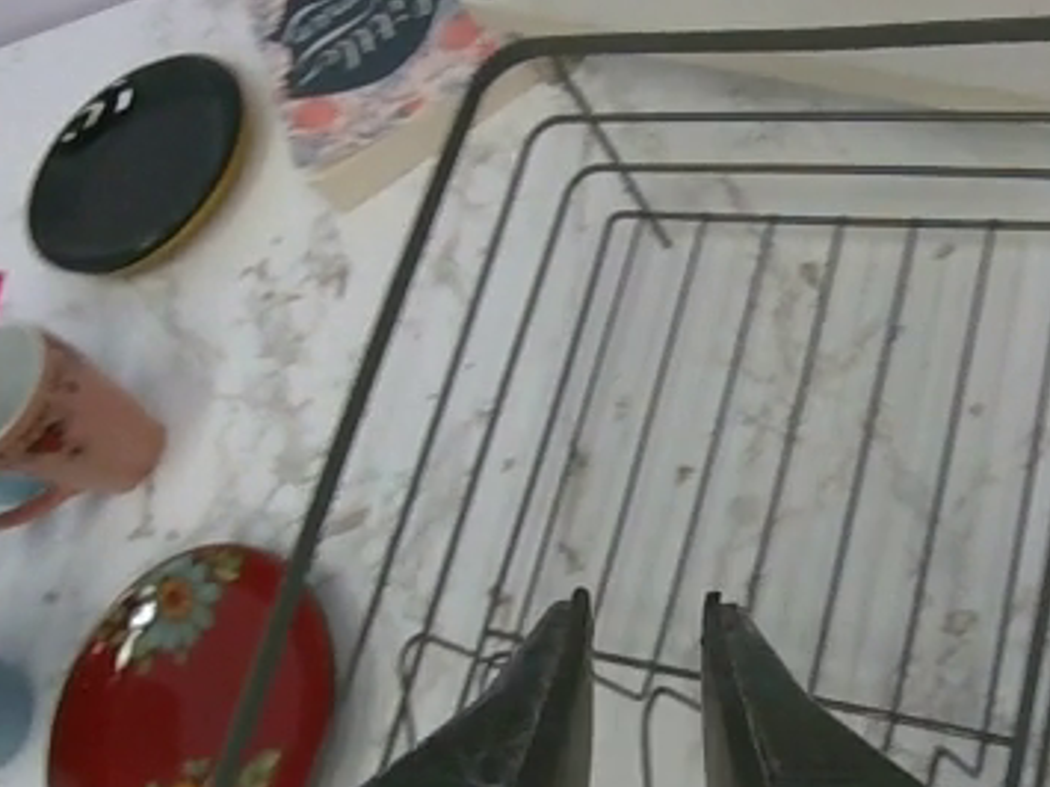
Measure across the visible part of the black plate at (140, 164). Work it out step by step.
Actual size ≈ 15.1 cm
Edges: (46, 262), (234, 74)
Apparent size = √((234 − 46)² + (262 − 74)²) = 266 px
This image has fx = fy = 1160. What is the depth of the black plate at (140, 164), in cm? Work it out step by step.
Depth = focal length × actual size ÷ apparent size = 1160 × 15.1 ÷ 266 = 65.8 cm
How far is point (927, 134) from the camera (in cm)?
49.3
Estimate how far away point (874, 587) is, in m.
0.43
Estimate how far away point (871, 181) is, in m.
0.49
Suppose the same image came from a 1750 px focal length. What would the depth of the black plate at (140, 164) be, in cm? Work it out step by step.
Depth = focal length × actual size ÷ apparent size = 1750 × 15.1 ÷ 266 = 99.3 cm
